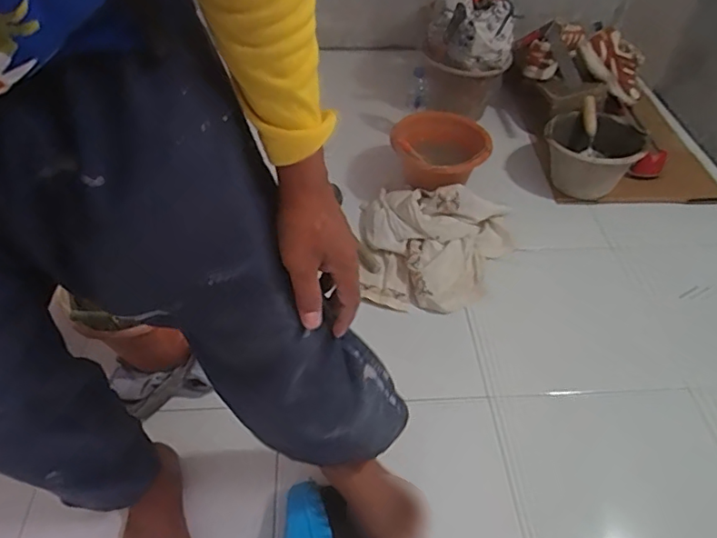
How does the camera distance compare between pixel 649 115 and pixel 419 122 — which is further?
pixel 649 115

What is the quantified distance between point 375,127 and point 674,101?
101.9 centimetres

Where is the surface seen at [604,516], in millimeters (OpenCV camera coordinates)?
(969, 975, 2143)

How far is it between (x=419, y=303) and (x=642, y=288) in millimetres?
618

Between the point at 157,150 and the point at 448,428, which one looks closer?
the point at 157,150

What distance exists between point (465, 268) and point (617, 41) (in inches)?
35.10

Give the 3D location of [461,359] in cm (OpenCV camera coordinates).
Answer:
(21.7, 19.1, 114.9)

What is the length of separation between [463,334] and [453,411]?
6.56 inches

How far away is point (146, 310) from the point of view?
0.501 metres

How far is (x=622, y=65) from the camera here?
1638 millimetres

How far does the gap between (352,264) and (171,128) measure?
0.199 m

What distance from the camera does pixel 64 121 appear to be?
0.391 m

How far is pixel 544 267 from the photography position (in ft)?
4.641

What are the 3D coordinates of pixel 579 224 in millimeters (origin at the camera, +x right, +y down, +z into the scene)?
(604, -120, 1489)

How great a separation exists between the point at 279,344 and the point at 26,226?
23.6 cm

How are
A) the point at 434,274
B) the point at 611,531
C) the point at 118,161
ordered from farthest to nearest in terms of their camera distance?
the point at 611,531 > the point at 434,274 > the point at 118,161

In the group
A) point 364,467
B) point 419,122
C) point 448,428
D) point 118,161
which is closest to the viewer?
point 118,161

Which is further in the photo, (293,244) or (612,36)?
(612,36)

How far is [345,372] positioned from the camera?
23.73 inches

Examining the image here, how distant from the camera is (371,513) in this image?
0.796 metres

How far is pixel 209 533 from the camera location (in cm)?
89.4

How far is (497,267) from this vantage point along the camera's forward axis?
1.355m

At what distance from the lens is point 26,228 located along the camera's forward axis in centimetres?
44.9
